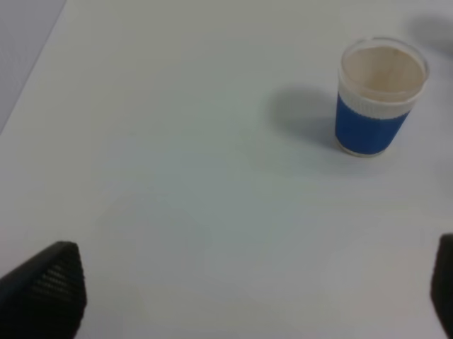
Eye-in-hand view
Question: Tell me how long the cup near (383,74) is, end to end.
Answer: ~0.111 meters.

